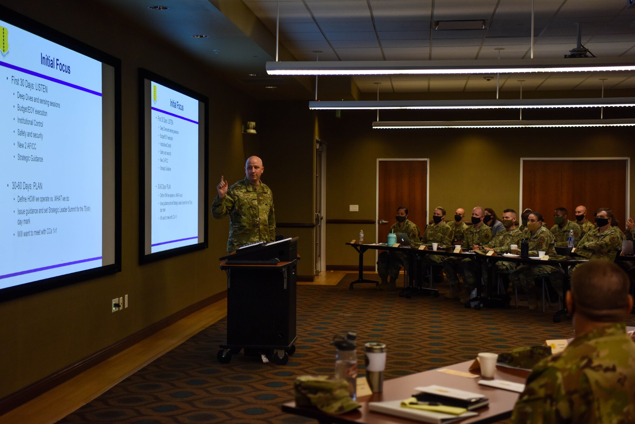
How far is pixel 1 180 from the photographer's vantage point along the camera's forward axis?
3900 millimetres

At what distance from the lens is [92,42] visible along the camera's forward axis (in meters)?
5.14

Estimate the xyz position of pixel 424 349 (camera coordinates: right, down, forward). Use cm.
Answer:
(102, 130, 579)

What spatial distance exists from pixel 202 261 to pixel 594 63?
16.9ft

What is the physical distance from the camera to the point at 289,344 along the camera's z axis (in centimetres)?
521

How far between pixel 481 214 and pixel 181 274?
187 inches

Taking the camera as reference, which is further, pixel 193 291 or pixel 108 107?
pixel 193 291

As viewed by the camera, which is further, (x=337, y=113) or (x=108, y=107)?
(x=337, y=113)

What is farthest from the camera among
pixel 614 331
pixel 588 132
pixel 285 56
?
pixel 588 132

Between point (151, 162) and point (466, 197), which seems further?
point (466, 197)

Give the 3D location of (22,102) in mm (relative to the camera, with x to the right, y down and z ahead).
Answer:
(-1999, -742, 4141)

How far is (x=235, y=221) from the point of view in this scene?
19.1 ft

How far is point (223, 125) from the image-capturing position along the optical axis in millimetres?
8773

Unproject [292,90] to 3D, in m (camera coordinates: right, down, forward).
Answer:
(-0.40, -1.94, 9.76)

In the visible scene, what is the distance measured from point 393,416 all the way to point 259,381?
3027mm

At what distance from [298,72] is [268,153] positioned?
198 inches

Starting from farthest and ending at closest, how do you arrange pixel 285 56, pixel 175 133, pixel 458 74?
pixel 458 74
pixel 285 56
pixel 175 133

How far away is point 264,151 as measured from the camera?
36.1ft

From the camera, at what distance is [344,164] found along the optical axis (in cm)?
1298

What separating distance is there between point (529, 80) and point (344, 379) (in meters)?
9.87

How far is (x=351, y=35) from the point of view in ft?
25.4

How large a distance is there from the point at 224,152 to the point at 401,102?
2.71 meters

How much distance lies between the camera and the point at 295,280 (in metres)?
5.50
